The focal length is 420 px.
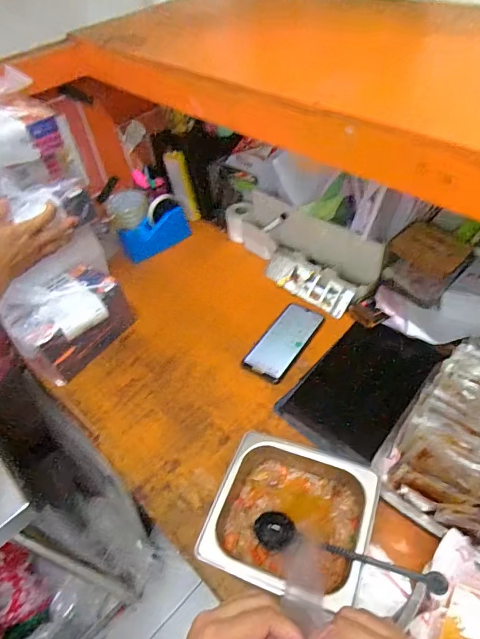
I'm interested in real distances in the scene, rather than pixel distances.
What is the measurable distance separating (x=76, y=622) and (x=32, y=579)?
0.18 metres

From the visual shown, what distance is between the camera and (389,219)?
2.624 ft

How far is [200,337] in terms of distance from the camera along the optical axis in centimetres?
80.3

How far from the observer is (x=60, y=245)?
0.76 meters

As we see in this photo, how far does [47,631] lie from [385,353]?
3.493ft

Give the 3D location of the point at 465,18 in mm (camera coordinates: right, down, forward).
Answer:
(349, -464, 656)

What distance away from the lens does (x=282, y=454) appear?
0.56 m

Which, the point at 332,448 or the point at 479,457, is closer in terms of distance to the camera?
the point at 479,457

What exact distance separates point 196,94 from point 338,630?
66.5cm

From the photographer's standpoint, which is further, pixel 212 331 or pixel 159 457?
pixel 212 331

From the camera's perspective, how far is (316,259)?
0.86m

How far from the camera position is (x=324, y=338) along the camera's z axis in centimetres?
75.2

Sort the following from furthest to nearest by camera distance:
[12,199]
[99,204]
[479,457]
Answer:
[99,204]
[12,199]
[479,457]

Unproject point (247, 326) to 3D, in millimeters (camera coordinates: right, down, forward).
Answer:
(15, 14, 811)

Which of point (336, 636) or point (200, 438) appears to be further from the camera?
point (200, 438)

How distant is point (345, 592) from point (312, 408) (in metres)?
0.29

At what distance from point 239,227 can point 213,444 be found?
52.0 centimetres

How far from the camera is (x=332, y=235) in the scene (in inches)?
32.19

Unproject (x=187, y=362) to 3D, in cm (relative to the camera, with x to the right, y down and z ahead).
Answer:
(-9.5, 7.8, 76.2)

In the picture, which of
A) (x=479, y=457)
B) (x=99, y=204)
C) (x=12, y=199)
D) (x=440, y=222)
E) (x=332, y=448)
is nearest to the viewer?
(x=479, y=457)

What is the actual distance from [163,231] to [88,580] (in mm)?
900

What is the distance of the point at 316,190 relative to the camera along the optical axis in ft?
2.81

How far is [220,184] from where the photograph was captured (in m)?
1.02
